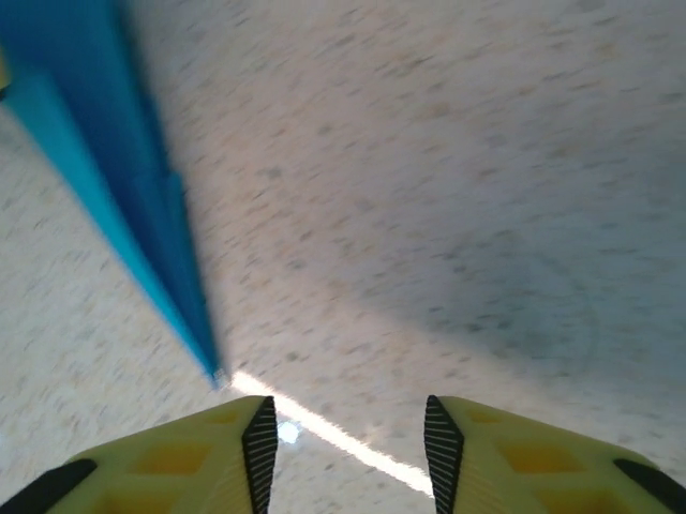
Q: Out of pixel (458,241) and pixel (273,434), which is closer in?
A: pixel (273,434)
Q: Out of pixel (348,413) and pixel (134,45), which is closer in?
A: pixel (348,413)
Q: Between pixel (458,241) and pixel (273,434), how far is it, in centimetres? Say it as you would aloud.
A: nine centimetres
Q: How much distance lies between pixel (348,413) and pixel (440,183), point to point, in centimetres? Say it as you would aloud.
A: nine centimetres
Q: What's the depth to pixel (440,183), in centimetres? Say it as you would aloud.
A: fifteen centimetres
Q: what's the real distance pixel (513,399) to pixel (134,45)
Answer in centimetres. Say it as you would aloud.
A: twenty-two centimetres
